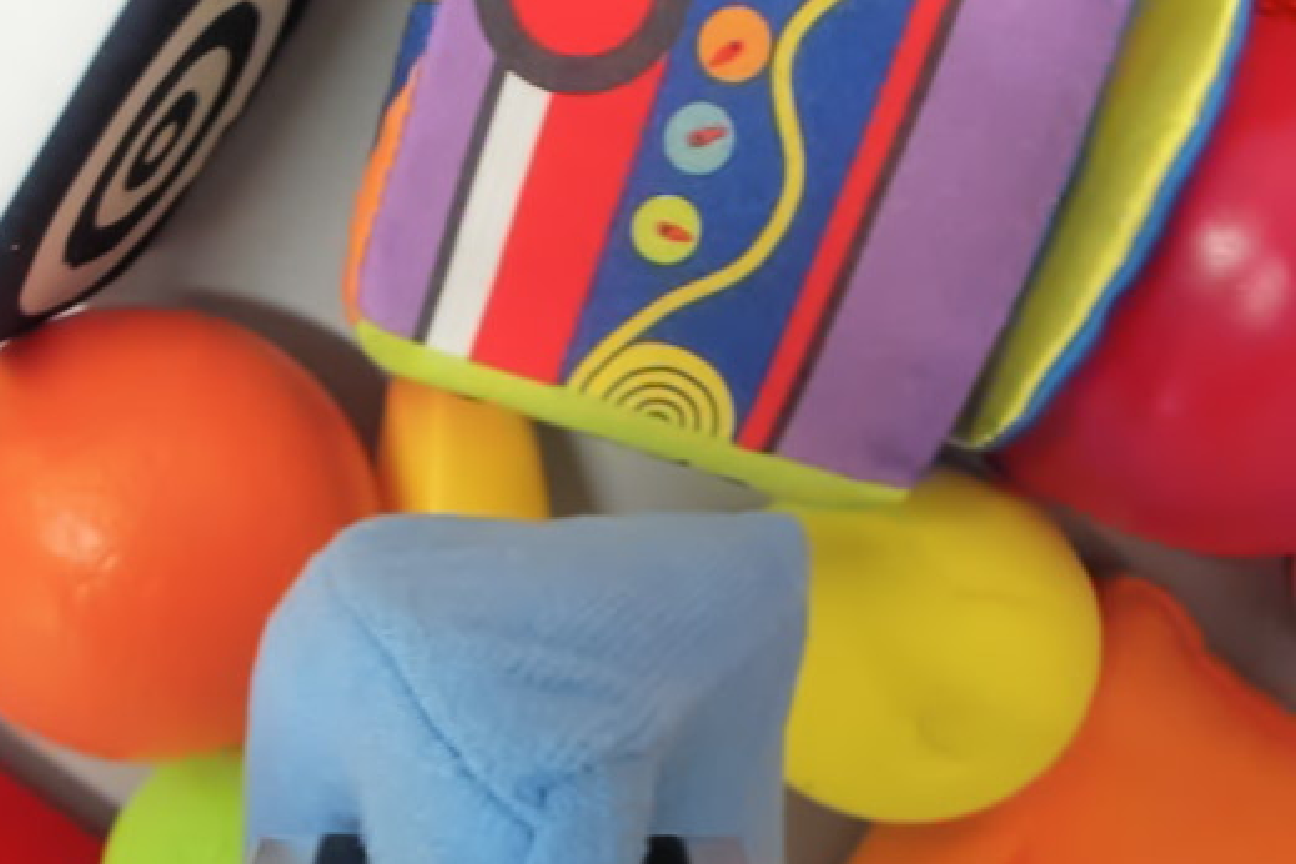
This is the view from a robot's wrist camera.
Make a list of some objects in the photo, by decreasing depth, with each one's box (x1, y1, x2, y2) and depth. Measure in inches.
yellow plastic toy: [377, 380, 549, 519]; 8.1 in
yellow plastic toy: [787, 472, 1101, 822]; 7.6 in
red ball: [1004, 17, 1296, 557]; 6.9 in

